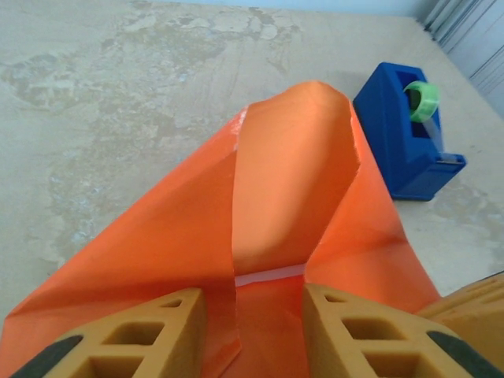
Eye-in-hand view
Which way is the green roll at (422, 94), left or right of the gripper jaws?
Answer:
right
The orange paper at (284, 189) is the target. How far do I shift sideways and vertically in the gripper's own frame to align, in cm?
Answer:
right 0.9 cm; up 3.2 cm
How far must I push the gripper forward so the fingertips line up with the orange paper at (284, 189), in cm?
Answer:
1.1 cm
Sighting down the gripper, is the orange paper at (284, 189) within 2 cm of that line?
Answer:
no
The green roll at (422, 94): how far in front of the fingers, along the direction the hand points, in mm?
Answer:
267 mm
